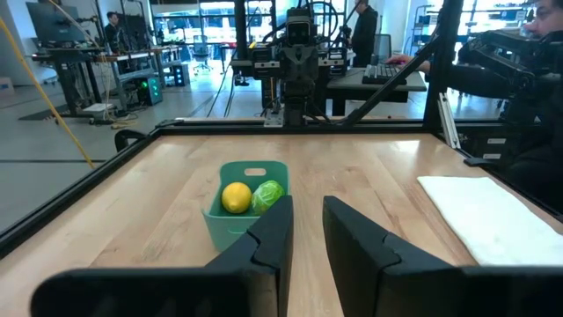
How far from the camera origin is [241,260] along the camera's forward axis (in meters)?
0.061

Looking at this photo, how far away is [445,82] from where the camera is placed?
695 mm

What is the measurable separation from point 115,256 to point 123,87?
180.11 inches

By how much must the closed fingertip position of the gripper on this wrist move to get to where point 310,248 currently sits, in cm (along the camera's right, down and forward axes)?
(2.3, 8.8, 23.9)

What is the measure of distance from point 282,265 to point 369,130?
0.732 meters

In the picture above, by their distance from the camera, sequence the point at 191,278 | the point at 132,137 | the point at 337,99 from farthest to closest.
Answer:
the point at 337,99
the point at 132,137
the point at 191,278

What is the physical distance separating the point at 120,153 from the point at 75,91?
13.514 feet

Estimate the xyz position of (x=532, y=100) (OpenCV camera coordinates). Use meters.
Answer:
(0.640, -0.156, 0.724)

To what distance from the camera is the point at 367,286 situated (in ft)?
0.215

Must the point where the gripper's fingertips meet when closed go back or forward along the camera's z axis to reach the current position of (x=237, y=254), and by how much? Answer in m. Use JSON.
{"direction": "back", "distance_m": 0.046}

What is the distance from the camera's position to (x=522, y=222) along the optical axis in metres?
0.376

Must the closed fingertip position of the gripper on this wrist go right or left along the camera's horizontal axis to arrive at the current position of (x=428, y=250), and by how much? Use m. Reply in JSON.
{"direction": "right", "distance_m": 0.165}

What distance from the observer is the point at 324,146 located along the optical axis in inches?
26.26

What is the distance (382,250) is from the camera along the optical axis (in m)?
0.065

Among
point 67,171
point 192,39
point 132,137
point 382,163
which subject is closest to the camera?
point 382,163

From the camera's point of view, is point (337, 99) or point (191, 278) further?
point (337, 99)

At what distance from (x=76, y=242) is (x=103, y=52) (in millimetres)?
4188

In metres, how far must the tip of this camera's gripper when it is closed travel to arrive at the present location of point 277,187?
0.281

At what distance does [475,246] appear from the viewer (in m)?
0.337

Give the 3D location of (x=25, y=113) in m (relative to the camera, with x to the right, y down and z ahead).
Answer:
(-3.829, -0.715, 4.173)

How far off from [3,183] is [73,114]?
1.907m

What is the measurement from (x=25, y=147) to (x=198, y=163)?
351.7cm

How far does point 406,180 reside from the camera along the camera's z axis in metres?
0.505

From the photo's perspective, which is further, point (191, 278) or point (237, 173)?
point (237, 173)

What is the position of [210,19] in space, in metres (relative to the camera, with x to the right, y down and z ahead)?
(-1.140, -2.209, 4.421)

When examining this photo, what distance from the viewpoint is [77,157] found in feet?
9.056

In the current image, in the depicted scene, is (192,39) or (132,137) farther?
(192,39)
